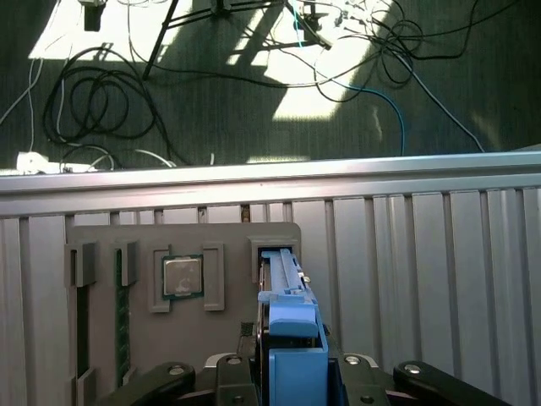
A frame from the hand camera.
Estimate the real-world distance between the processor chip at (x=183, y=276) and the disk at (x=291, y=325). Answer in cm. 19.1
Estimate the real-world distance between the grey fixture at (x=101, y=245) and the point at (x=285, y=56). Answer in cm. 108.3
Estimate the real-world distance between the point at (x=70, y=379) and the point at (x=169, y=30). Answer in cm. 117.8
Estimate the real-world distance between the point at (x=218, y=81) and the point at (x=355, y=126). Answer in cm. 51.2
